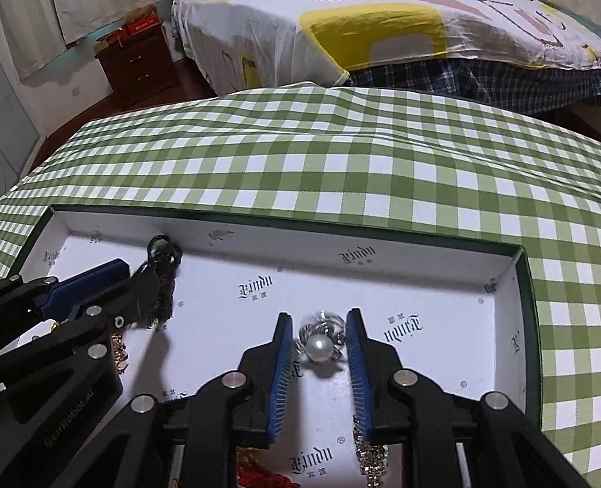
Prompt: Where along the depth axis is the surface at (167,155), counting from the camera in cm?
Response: around 24.2cm

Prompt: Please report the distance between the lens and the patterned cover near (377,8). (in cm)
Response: around 29.6cm

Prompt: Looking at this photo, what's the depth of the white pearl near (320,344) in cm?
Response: around 12.3cm

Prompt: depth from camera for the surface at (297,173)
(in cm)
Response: around 19.5cm

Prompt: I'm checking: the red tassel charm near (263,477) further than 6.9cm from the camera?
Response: yes

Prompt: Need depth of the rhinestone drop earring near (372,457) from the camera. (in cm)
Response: around 9.9cm

